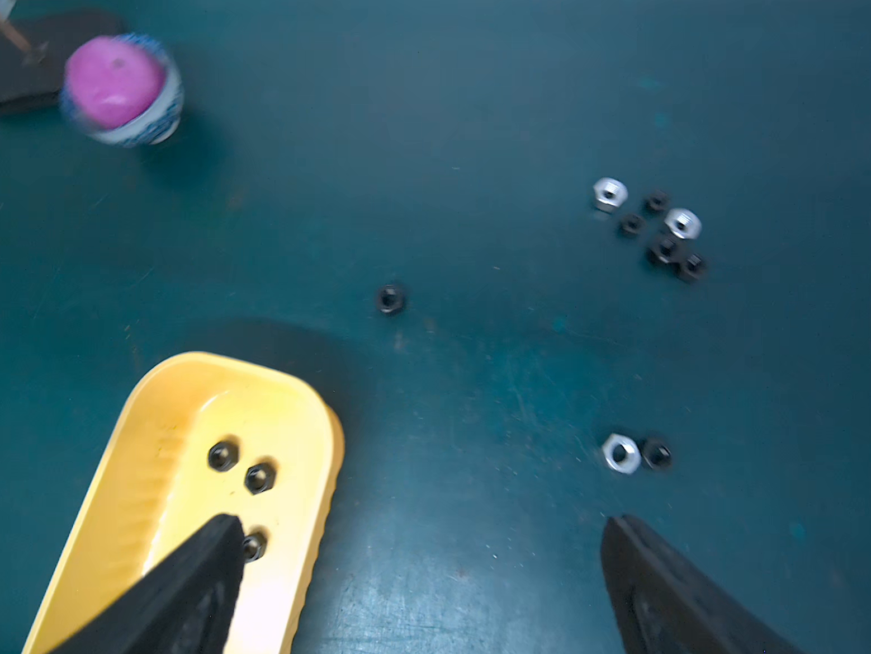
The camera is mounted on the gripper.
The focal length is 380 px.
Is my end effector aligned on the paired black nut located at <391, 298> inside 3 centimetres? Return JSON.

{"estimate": false}

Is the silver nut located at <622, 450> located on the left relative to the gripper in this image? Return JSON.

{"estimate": false}

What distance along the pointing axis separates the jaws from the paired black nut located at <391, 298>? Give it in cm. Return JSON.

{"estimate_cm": 26.4}

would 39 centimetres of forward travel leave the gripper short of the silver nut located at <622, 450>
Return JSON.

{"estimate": false}

